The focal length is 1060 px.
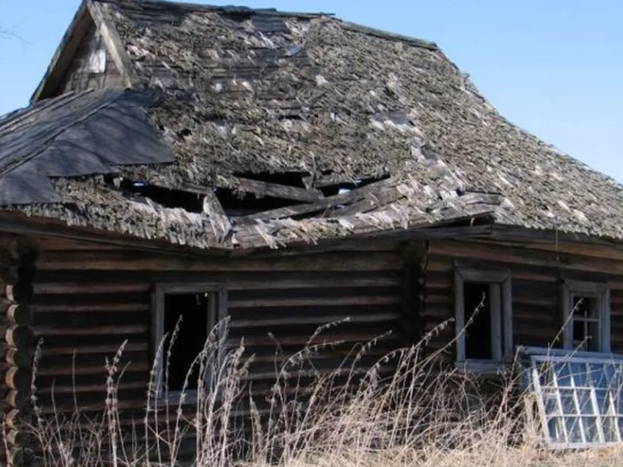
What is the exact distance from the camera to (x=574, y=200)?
11.9 metres

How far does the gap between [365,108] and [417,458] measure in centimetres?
494

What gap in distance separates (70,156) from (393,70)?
615 centimetres

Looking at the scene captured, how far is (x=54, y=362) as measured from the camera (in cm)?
845

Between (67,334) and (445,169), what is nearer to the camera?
(67,334)

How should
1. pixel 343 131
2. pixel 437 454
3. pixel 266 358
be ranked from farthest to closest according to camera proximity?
pixel 343 131 > pixel 266 358 > pixel 437 454

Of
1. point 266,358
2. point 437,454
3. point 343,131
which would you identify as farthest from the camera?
point 343,131

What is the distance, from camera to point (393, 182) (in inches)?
413

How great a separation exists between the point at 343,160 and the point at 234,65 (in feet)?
7.03

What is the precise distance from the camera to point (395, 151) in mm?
11256

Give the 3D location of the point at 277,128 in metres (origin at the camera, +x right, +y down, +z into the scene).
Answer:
(-0.35, -1.09, 10.98)

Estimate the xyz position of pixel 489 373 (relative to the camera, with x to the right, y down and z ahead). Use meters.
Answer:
(1.83, 1.44, 11.06)

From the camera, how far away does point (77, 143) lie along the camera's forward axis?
9072mm

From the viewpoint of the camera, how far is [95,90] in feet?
39.0

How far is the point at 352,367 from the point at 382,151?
295 cm

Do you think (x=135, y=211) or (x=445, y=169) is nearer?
(x=135, y=211)

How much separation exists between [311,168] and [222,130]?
0.95m

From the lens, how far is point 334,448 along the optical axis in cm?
751

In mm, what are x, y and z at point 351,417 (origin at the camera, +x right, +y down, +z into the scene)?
(282, 1311, 7595)

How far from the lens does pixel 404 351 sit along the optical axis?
1042cm

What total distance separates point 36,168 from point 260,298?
248 cm

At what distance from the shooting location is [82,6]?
40.3 feet

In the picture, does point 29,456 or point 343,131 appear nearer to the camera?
point 29,456
